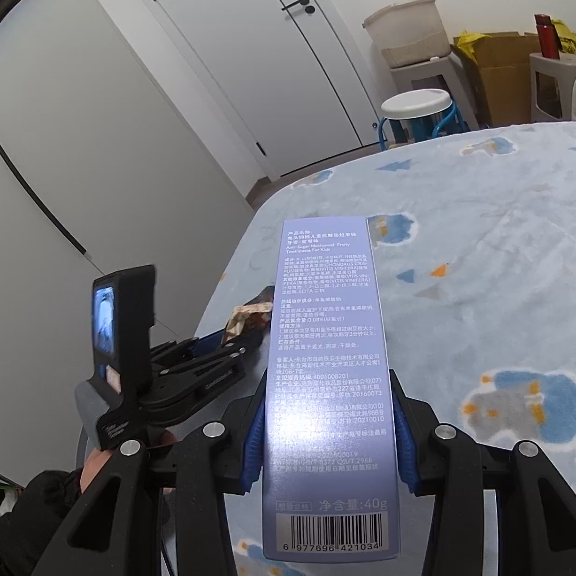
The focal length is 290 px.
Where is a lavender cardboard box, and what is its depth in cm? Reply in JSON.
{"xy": [330, 458], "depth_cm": 8.1}
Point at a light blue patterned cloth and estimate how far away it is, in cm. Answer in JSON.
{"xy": [539, 257], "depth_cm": 19.3}
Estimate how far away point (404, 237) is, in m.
0.280
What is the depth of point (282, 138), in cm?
160.8
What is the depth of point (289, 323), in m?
0.110
